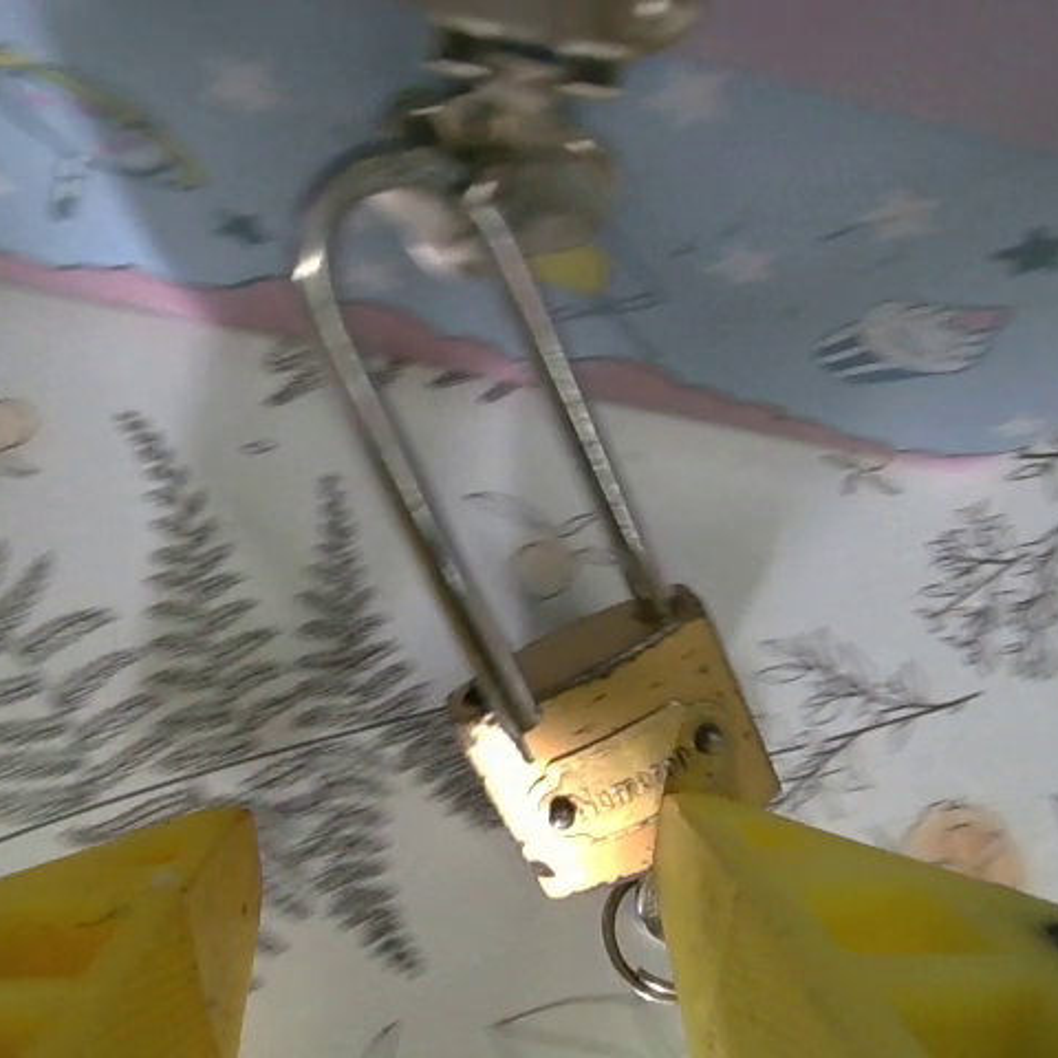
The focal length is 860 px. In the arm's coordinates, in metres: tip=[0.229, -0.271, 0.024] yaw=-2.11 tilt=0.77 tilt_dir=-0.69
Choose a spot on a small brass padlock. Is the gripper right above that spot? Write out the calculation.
Small brass padlock: pixel (611, 739)
Going straight down, the gripper lands at: (446, 841)
Gap right in the picture ≈ 0.016 m
Gap up in the picture ≈ 0.011 m
Picture right, in the arm's axes = (cos(yaw), sin(yaw)) = (cos(-2.11), sin(-2.11)) = (-0.513, -0.858)
Picture up, in the arm's axes = (-sin(yaw), cos(yaw)) = (0.858, -0.513)
Move = gap right × picture right + gap up × picture up = 0.016 × (-0.513, -0.858) + 0.011 × (0.858, -0.513) = (0.001, -0.019) m
New position = tip + move = (0.229, -0.271) + (0.001, -0.019) = (0.230, -0.290) m
Distance to move = √(0.001² + (-0.019)²) = 0.019 m
Lined up (within 0.02 m)? 0.019 < 0.02, so yes
